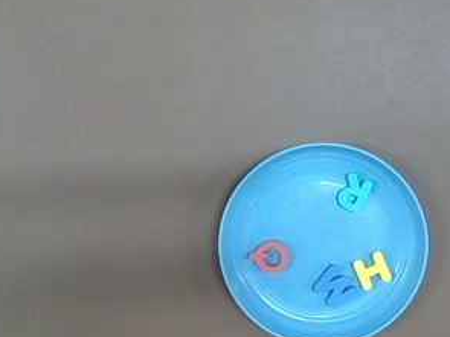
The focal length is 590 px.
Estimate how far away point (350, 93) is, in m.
0.563
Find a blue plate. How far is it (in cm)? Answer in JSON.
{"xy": [324, 227], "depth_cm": 57.4}
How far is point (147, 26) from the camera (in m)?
0.562
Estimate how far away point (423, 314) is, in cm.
58.5
